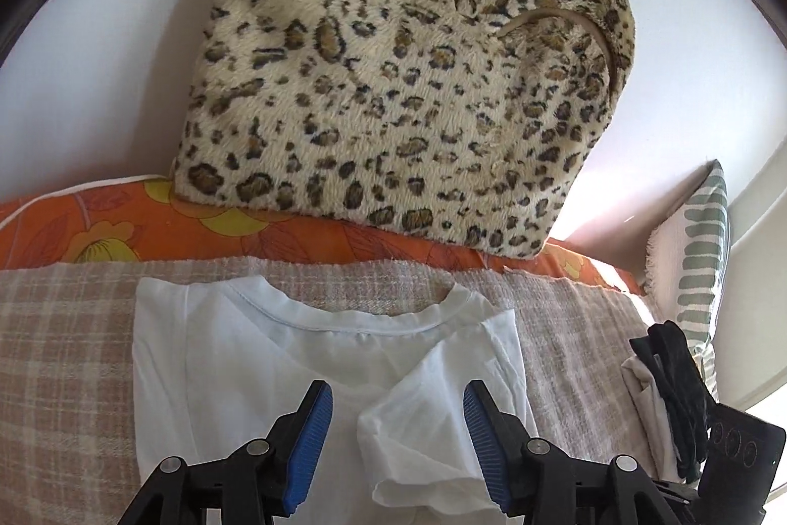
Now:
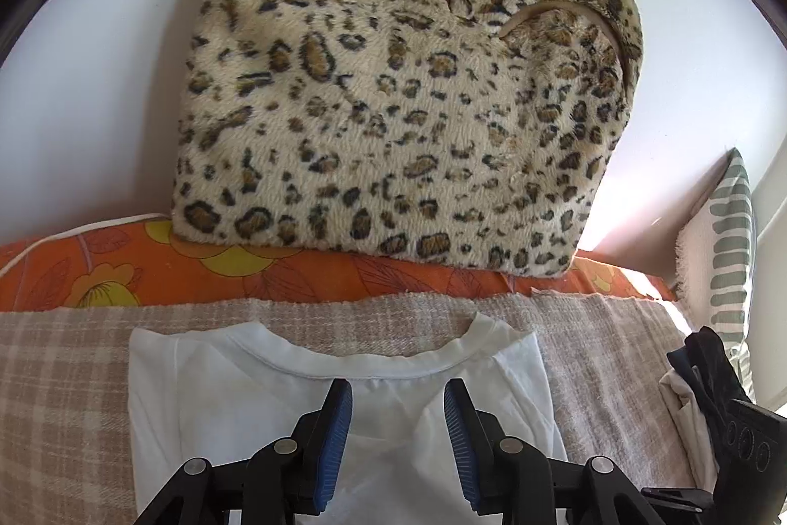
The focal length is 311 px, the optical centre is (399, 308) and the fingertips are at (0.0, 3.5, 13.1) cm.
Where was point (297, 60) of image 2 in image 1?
[311, 40]
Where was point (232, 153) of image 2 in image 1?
[240, 121]
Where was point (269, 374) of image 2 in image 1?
[268, 323]
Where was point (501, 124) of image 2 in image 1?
[489, 115]
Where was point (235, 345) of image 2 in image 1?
[238, 296]
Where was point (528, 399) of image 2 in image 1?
[509, 364]
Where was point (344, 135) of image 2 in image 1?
[346, 112]
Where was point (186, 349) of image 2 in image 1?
[197, 295]
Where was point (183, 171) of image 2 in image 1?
[190, 134]
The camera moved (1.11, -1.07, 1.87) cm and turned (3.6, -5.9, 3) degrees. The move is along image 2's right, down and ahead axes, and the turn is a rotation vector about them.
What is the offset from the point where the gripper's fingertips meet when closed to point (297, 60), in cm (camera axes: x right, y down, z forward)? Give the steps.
Same point in image 1: (311, 40)
Lens distortion: too large to triangulate
Depth ~ 13.3 cm
Right of the camera ~ -6.1 cm
Down from the camera ~ -14.6 cm
Offset = (right, down, depth) - fingertips = (-6.1, -14.6, 13.3) - (0.0, 3.5, 13.1) = (-6.1, -18.1, 0.2) cm
Between the fingers? no
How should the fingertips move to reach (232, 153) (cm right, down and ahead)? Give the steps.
Same point in image 1: (240, 121)
Lens distortion: too large to triangulate
Depth ~ 15.2 cm
Right of the camera ~ -10.2 cm
Down from the camera ~ -9.4 cm
Offset = (right, down, depth) - fingertips = (-10.2, -9.4, 15.2) - (0.0, 3.5, 13.1) = (-10.2, -12.9, 2.1) cm
Between the fingers? no
